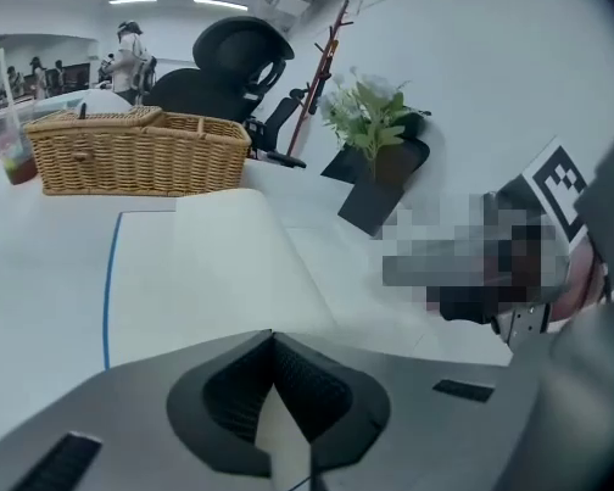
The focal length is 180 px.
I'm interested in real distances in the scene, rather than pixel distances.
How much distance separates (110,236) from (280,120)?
7.619ft

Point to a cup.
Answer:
(12, 144)

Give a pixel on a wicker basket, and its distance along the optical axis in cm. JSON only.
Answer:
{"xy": [137, 150], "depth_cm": 13.7}

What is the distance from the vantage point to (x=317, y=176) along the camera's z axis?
481mm

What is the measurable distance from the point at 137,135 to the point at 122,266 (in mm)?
144

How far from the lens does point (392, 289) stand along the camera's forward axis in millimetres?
253

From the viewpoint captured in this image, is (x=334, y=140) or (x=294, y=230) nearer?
(x=294, y=230)

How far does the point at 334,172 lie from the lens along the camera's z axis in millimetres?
991

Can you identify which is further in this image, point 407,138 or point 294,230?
point 407,138

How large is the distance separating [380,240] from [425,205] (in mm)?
575

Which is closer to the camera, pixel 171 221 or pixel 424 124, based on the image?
pixel 171 221

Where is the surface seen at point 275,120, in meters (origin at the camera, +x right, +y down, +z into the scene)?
(-0.338, -1.553, 1.952)

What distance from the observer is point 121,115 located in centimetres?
11.7

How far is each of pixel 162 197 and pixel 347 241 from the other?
278mm

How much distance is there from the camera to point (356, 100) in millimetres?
245

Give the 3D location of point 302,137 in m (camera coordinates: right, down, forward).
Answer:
(-0.019, -1.354, 2.083)

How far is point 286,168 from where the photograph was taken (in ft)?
1.425

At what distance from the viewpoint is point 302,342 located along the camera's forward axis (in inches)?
3.75

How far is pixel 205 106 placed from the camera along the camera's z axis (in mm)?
309
